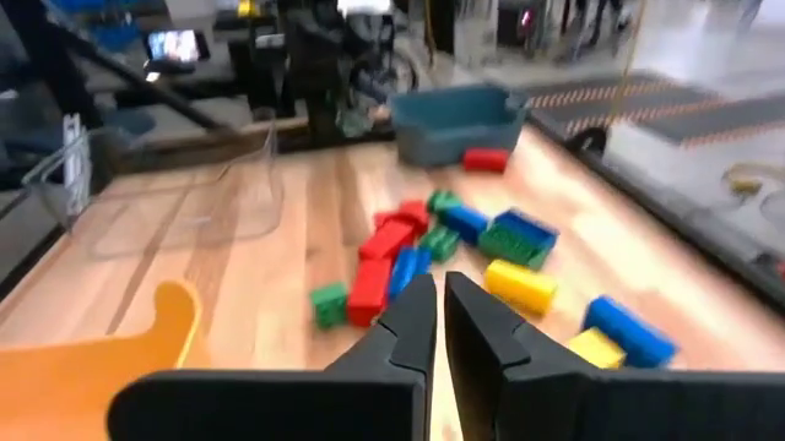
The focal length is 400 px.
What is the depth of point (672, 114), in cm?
320.8
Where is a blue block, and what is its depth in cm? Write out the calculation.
Pixel: (461, 219)
Opposite edges: (446, 209), (480, 232)
Span in pixels = sqrt((480 - 446)^2 + (232 - 209)^2) = 41 px
Physical span: about 4.8 cm
Distance = focal length * physical span / span in pixels = 400 * 4.8 / 41 = 46.8 cm
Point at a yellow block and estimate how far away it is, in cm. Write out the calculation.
Pixel: (521, 287)
Opposite edges: (485, 273), (553, 298)
Span in pixels = sqrt((553 - 485)^2 + (298 - 273)^2) = 72 px
Physical span: about 6.3 cm
Distance = focal length * physical span / span in pixels = 400 * 6.3 / 72 = 35.0 cm
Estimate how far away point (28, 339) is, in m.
0.37
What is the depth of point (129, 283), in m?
0.43
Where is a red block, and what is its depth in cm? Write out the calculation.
Pixel: (366, 301)
Opposite edges: (353, 288), (385, 294)
Span in pixels = sqrt((385 - 353)^2 + (294 - 288)^2) = 33 px
Physical span: about 3.0 cm
Distance = focal length * physical span / span in pixels = 400 * 3.0 / 33 = 36.4 cm
